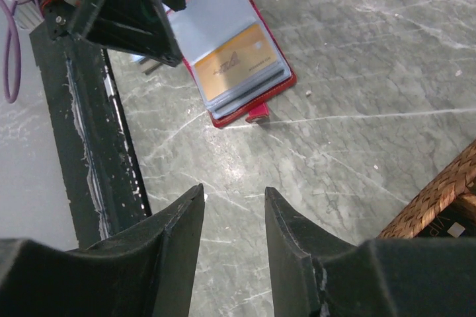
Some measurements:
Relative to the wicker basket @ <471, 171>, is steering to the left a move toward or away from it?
Away from.
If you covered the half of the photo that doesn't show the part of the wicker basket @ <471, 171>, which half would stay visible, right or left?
Right.
